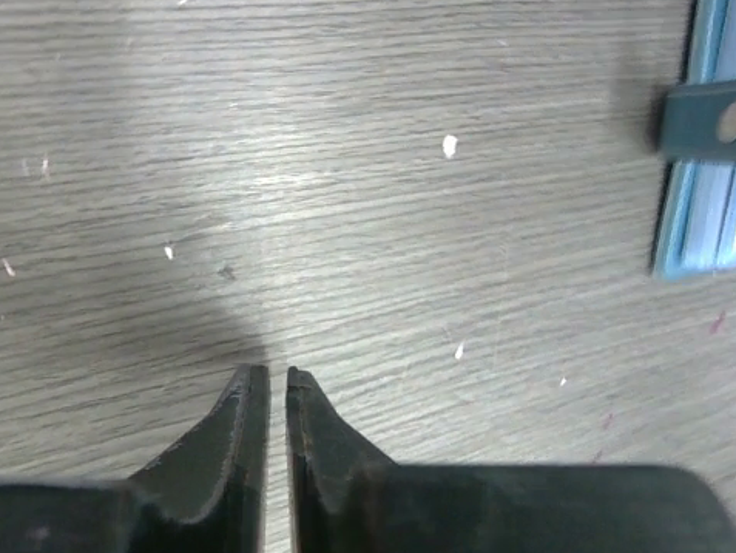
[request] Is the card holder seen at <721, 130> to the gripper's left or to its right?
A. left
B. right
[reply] B
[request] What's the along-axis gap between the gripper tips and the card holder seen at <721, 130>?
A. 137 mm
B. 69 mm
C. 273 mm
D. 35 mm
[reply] B
